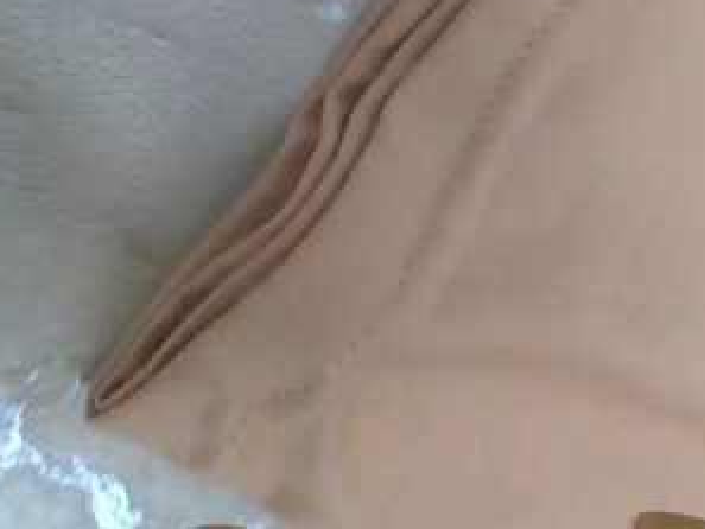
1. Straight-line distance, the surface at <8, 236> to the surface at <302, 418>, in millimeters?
50 millimeters
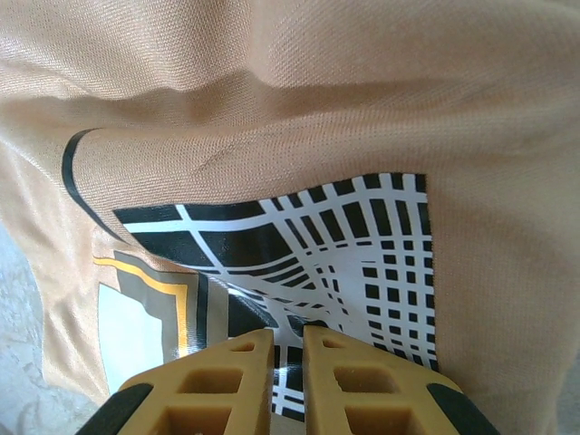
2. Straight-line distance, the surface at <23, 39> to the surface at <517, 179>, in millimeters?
136 millimeters
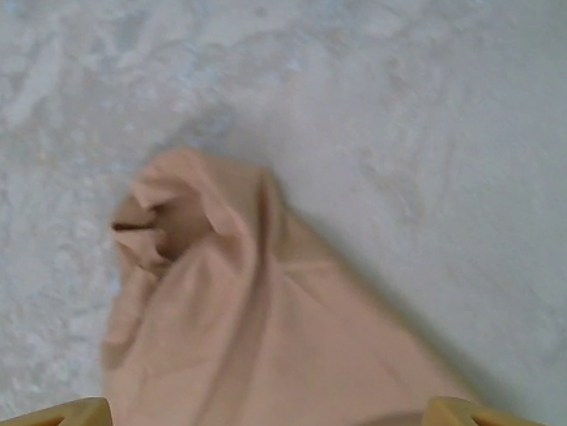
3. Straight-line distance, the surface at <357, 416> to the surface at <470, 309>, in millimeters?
60 millimeters
